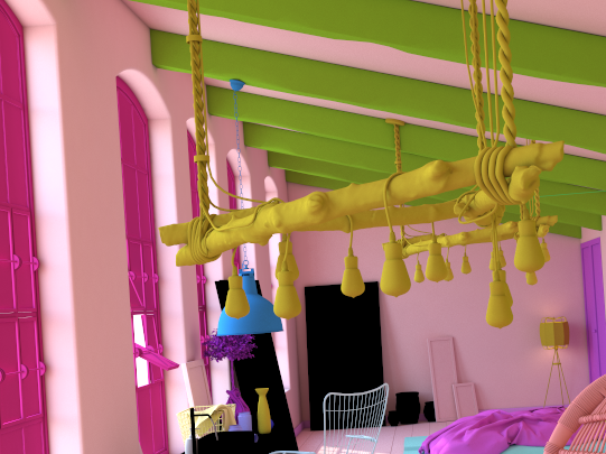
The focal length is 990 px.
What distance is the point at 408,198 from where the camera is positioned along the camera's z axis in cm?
325

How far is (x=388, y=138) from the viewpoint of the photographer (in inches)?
386

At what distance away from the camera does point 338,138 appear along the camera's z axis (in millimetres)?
9885

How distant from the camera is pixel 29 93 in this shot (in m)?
5.94

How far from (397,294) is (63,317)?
3122 mm

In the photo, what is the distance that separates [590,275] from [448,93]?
7427 mm

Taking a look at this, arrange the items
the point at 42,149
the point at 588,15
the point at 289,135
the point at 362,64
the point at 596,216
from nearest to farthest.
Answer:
the point at 588,15 < the point at 42,149 < the point at 362,64 < the point at 289,135 < the point at 596,216

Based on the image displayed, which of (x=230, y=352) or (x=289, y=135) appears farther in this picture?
(x=289, y=135)

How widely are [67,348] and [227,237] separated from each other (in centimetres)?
226

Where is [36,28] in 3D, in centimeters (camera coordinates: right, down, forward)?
(-152, -113, 597)

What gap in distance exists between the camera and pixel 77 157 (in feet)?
20.0

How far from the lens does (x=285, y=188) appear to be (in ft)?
50.5

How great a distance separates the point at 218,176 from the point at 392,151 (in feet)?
7.99

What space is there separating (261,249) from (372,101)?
17.0 ft

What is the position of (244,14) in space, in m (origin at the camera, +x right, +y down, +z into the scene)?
(-0.33, -1.22, 5.87)

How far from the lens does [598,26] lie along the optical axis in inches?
215

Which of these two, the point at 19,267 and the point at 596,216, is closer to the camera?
the point at 19,267

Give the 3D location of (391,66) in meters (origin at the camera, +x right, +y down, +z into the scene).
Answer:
(0.67, -1.20, 7.53)

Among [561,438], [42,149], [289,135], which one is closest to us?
[561,438]

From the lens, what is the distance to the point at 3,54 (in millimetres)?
5719

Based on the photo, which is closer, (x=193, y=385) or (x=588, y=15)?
(x=588, y=15)

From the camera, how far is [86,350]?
19.5 ft

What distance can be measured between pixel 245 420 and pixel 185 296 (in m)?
1.17
